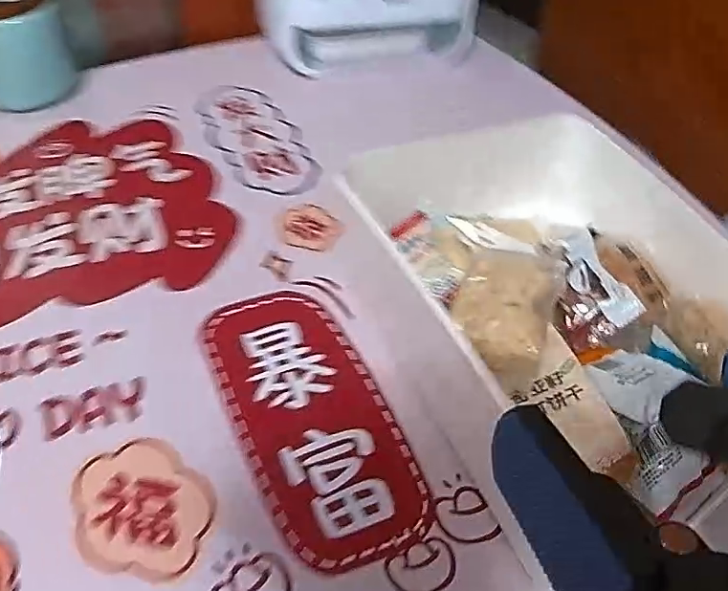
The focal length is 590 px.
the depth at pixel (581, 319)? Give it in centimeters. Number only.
37.1
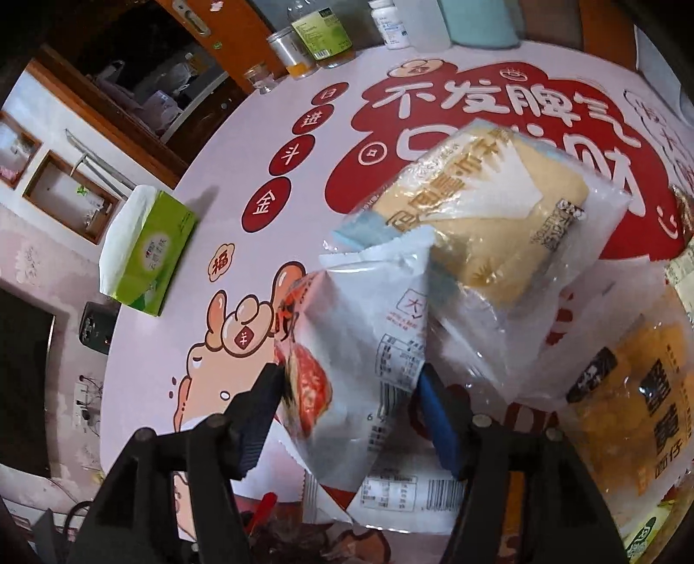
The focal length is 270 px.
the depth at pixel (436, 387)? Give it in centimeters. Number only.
9.3
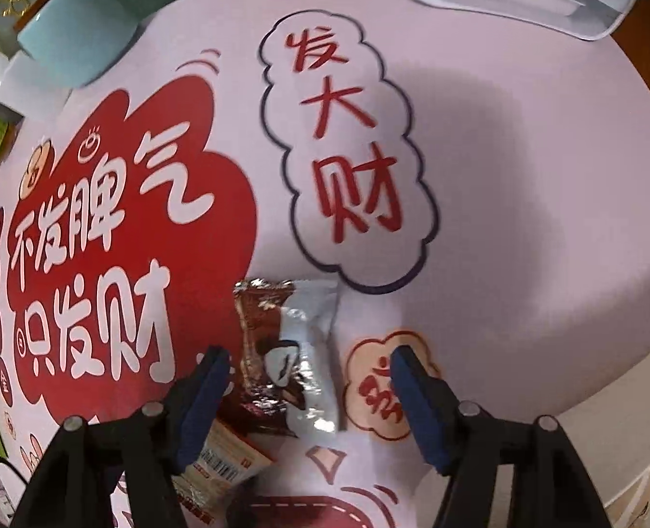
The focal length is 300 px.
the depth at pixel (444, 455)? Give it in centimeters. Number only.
6.4
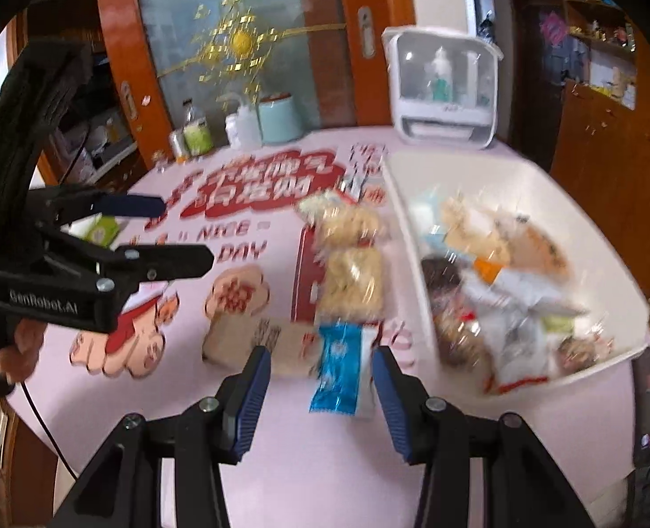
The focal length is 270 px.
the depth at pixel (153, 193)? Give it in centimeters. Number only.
60.7
